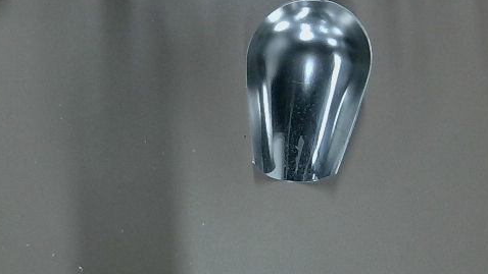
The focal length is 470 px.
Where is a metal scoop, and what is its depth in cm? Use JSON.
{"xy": [308, 61], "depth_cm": 37.2}
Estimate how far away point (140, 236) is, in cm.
40.5
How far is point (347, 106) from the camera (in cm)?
36.9
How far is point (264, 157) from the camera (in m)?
0.385
